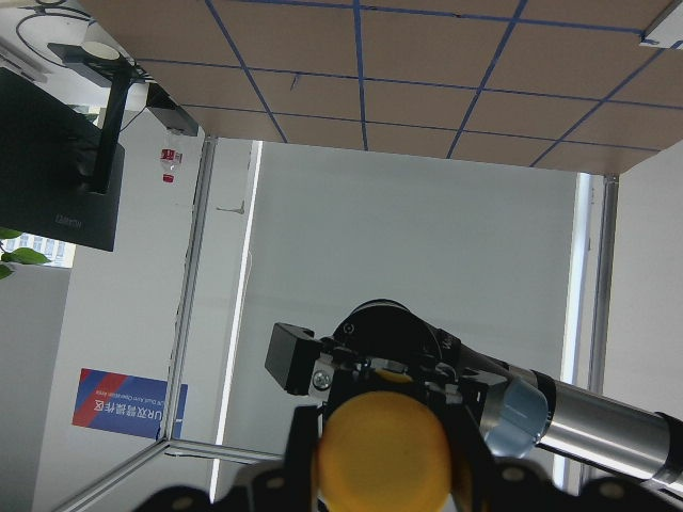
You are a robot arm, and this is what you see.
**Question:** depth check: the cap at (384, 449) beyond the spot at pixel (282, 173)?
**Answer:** no

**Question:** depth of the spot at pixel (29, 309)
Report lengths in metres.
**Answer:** 2.78 m

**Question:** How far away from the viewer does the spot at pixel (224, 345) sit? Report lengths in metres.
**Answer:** 2.58 m

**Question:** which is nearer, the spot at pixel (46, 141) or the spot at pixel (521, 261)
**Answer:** the spot at pixel (46, 141)

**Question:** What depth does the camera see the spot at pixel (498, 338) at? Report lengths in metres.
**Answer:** 2.46 m

